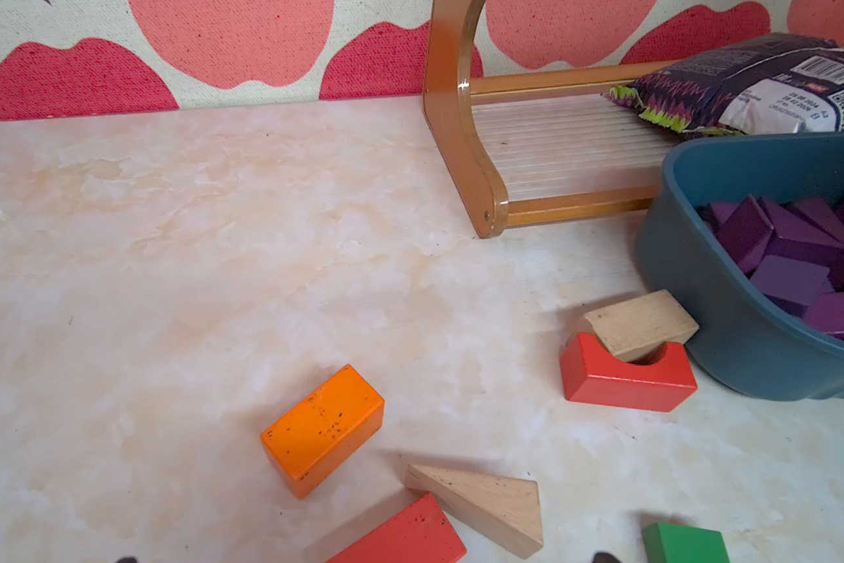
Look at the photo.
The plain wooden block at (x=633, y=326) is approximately 3.2 centimetres in width.
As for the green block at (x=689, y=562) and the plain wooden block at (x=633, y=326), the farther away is the plain wooden block.
